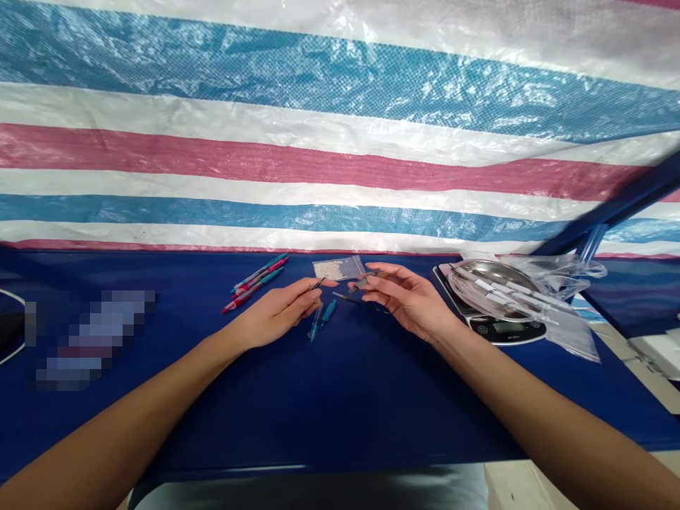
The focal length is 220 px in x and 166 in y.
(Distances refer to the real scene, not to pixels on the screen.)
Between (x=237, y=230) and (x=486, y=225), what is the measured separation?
0.504 m

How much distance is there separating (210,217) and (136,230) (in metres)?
0.155

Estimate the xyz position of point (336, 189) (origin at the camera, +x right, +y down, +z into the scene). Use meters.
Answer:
(-0.005, -0.151, 0.385)

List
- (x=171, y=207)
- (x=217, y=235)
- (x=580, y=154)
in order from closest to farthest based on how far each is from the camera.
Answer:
(x=580, y=154) → (x=171, y=207) → (x=217, y=235)

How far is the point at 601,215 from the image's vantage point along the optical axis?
0.382 metres

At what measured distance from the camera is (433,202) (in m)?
0.409

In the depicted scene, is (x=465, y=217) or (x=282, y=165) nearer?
(x=282, y=165)

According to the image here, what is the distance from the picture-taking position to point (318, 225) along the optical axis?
0.449 m

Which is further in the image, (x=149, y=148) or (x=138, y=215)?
(x=138, y=215)

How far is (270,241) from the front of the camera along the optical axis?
0.480m

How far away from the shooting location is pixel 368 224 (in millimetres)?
452

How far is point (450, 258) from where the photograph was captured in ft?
1.639

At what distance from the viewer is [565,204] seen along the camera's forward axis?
1.217 feet

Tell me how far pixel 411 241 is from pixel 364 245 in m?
0.102

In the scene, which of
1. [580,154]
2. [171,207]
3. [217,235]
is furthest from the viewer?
[217,235]

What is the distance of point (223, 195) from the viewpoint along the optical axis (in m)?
0.392

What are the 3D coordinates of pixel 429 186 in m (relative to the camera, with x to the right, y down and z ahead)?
(0.148, -0.149, 0.362)

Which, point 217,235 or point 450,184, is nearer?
point 450,184

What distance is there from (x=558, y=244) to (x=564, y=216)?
107 millimetres

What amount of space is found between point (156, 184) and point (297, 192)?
0.771 feet

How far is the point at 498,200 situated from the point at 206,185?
0.506 meters

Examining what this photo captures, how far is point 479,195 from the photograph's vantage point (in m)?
0.386

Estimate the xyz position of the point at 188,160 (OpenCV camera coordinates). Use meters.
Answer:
(-0.226, -0.187, 0.335)
